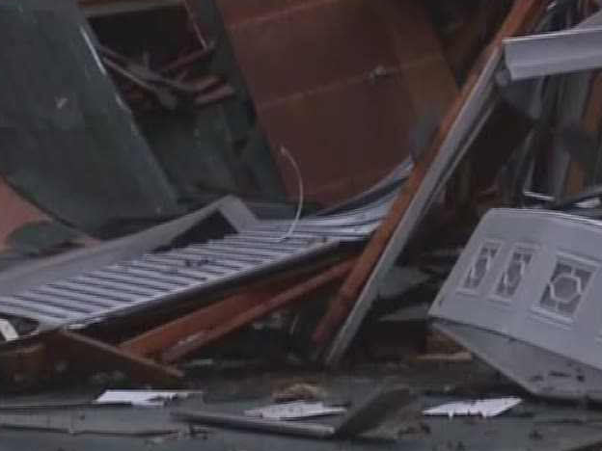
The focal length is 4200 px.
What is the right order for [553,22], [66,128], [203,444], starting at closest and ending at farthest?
[203,444] → [553,22] → [66,128]

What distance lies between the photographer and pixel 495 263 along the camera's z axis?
2467 cm

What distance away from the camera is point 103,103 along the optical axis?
3728 cm

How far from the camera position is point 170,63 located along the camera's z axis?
137 ft

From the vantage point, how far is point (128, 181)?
120 ft

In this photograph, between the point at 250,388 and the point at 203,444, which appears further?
the point at 250,388

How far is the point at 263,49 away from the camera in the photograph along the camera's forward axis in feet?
133

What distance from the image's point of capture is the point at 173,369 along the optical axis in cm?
2561

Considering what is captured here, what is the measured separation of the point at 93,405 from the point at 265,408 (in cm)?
110

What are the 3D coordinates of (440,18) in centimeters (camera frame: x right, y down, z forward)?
(137, -203, 4129)

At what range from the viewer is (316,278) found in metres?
27.3

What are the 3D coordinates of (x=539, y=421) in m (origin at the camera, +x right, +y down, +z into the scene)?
(1.26, 1.04, 22.19)

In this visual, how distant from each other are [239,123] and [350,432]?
1982 centimetres

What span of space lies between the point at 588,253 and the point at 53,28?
49.0ft

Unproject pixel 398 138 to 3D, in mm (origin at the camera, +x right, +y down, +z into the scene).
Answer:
(928, -828, 39833)

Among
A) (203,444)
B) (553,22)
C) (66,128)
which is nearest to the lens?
(203,444)

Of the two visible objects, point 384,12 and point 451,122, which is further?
point 384,12

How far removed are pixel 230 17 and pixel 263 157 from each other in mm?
1650

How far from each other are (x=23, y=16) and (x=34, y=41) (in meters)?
0.34

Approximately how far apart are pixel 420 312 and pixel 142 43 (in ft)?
48.7

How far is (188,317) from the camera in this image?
2642 centimetres

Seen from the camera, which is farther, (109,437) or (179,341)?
(179,341)

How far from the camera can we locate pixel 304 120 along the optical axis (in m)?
40.1
